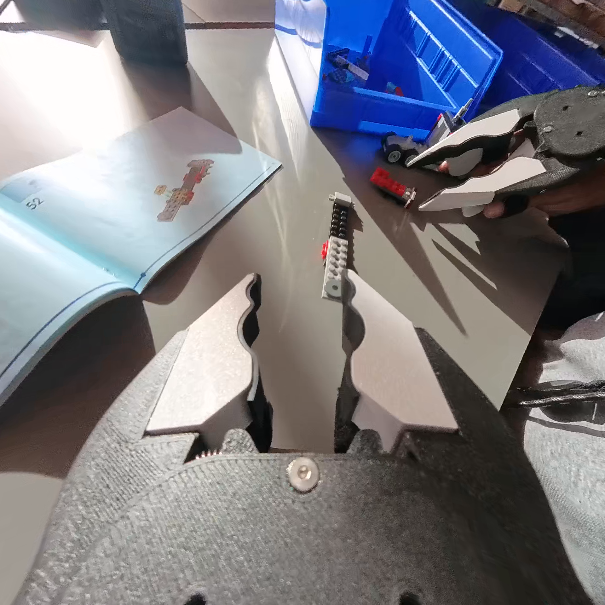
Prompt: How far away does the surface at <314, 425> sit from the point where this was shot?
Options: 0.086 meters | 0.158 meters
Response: 0.158 meters

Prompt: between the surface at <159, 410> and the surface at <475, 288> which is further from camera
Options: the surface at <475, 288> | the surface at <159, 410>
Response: the surface at <475, 288>

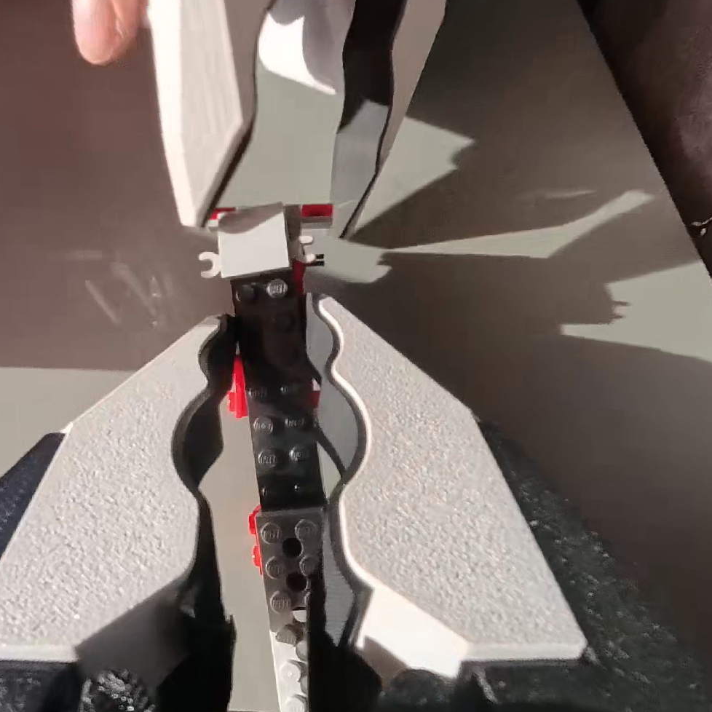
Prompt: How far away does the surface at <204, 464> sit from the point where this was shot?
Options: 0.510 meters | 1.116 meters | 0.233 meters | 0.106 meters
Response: 0.106 meters

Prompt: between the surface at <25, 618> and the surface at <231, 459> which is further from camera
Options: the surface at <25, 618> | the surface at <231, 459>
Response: the surface at <231, 459>

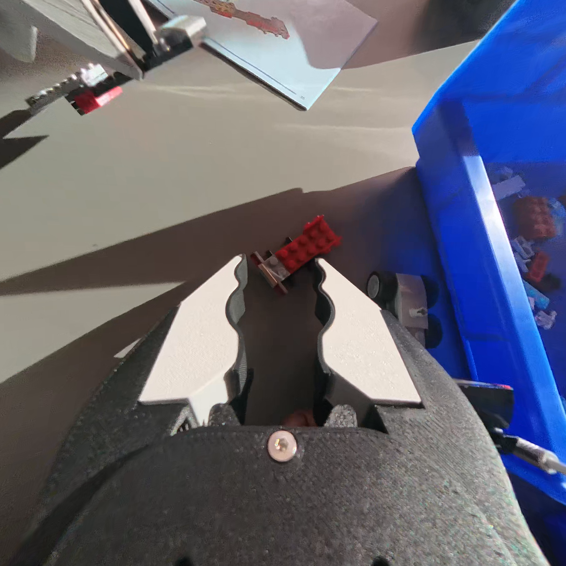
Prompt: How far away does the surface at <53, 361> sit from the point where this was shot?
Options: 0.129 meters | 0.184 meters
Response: 0.129 meters

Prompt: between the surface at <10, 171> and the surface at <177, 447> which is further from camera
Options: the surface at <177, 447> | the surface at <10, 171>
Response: the surface at <10, 171>

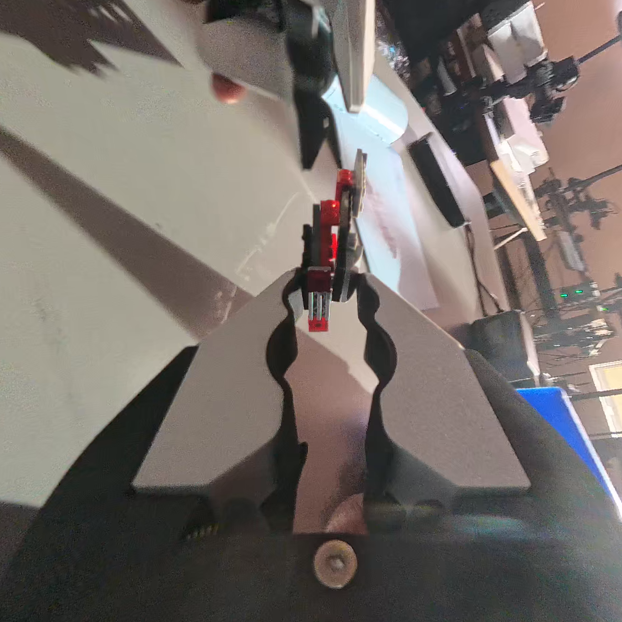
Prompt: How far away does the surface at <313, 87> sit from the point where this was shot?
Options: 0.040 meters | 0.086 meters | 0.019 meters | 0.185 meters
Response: 0.185 meters

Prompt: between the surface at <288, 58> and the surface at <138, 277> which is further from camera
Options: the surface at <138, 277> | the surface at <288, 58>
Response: the surface at <288, 58>

